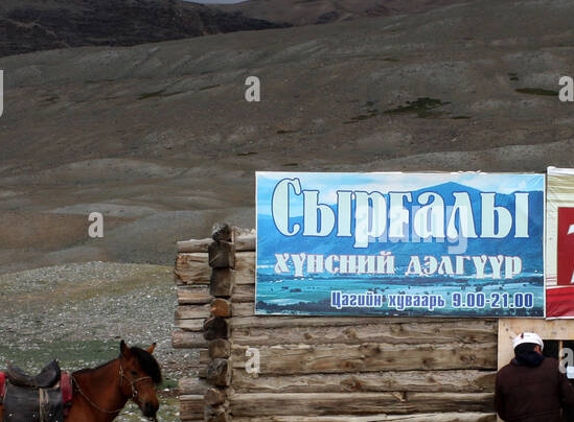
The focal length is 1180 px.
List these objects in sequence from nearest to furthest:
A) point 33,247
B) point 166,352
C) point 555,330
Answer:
point 555,330, point 166,352, point 33,247

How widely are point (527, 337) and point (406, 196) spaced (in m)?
1.92

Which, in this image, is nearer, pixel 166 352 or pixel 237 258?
pixel 237 258

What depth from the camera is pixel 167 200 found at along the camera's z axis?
7730cm

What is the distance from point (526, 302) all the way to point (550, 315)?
0.27 meters

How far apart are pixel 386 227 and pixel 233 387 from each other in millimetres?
2128

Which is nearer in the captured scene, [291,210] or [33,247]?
[291,210]

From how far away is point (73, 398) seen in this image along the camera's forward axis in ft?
41.8

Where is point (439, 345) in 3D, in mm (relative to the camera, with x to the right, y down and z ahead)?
(1459, 1287, 11223)

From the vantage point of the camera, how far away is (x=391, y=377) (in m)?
11.3

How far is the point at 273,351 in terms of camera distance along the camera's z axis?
1140 centimetres

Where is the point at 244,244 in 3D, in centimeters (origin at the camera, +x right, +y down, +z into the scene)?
(-41, 33, 1158)

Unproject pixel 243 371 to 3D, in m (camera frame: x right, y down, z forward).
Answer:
(-0.42, 1.54, 11.40)

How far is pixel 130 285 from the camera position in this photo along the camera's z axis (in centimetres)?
4247

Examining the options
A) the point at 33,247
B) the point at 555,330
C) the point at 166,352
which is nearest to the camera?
the point at 555,330

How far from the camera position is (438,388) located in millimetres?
11187

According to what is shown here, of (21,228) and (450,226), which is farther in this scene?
(21,228)

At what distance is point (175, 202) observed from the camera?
249 feet

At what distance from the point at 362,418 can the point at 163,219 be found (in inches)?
2226

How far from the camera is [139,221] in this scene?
2654 inches

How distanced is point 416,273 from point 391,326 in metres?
0.57

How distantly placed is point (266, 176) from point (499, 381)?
119 inches

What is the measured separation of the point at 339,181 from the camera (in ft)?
38.2
